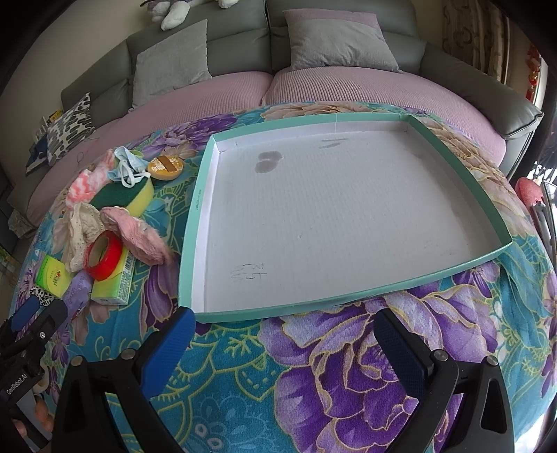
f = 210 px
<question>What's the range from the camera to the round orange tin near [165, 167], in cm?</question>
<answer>Close to 23.8 cm.</answer>
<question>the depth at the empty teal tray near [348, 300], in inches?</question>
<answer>Around 4.9 in.</answer>
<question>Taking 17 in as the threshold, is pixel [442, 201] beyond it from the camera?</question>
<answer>No.</answer>
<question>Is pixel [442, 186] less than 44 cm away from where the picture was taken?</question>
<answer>Yes.</answer>
